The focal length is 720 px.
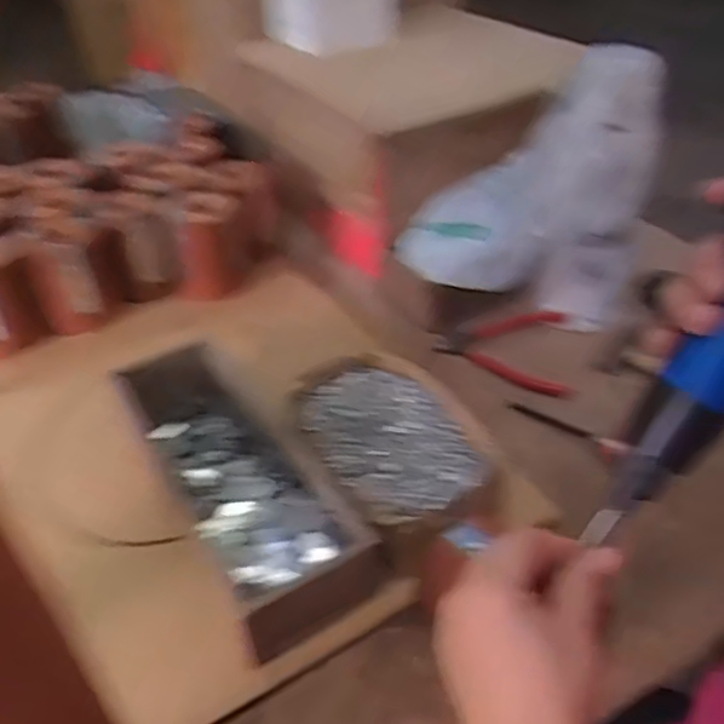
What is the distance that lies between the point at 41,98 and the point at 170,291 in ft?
1.446

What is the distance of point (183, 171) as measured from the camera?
0.828 meters

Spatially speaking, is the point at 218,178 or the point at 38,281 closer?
the point at 38,281

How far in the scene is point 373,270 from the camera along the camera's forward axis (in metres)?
0.834

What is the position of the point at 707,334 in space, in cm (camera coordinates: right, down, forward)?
(14.7, -1.2, 30.7)

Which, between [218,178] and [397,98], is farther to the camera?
[397,98]

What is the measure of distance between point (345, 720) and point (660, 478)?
26.0 centimetres

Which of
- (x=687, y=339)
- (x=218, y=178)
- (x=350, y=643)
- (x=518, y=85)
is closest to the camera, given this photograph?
(x=687, y=339)

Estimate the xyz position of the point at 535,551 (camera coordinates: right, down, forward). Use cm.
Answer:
(8.0, 8.7, 33.2)

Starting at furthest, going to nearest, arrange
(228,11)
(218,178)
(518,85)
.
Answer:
(228,11) → (518,85) → (218,178)

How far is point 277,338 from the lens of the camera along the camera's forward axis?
730 millimetres

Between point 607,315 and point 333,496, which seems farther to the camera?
point 607,315

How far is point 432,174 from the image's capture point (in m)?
0.768

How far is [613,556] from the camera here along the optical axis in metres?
0.336

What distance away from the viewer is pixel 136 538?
55.6 centimetres

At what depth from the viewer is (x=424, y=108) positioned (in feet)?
3.153

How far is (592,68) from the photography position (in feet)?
2.076

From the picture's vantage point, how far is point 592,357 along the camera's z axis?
68.9 centimetres

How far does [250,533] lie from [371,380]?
0.566 ft

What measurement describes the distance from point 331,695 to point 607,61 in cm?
55.4

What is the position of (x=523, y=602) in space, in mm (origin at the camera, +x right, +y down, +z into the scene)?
(68, 101, 303)

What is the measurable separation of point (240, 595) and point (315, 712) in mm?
90

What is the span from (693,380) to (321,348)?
0.456 meters
